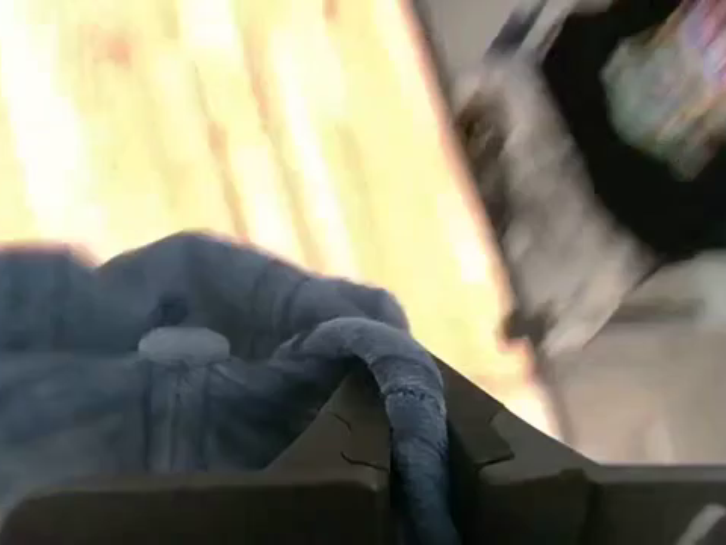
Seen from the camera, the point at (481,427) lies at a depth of 6.8 cm.
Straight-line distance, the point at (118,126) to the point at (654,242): 76.0 cm.
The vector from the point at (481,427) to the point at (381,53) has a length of 48.1 cm.
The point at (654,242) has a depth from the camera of 77.4 cm.
